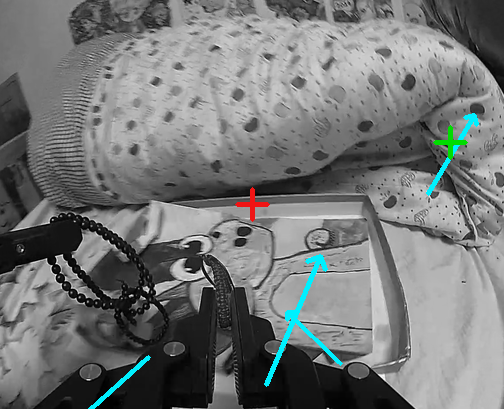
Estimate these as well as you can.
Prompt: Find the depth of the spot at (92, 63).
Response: 44.8 centimetres

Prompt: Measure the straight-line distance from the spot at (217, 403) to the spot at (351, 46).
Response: 41.3 centimetres

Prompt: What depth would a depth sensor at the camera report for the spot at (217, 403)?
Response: 19.6 centimetres

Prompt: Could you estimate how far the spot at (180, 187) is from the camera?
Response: 42.5 centimetres

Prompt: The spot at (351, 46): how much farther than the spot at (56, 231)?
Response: 15.5 centimetres

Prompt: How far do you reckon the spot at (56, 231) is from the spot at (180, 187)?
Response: 30.8 centimetres

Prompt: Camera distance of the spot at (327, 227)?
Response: 36.5 centimetres

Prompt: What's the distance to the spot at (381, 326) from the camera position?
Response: 23.6 centimetres

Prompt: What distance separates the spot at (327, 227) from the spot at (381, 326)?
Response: 16.1 centimetres

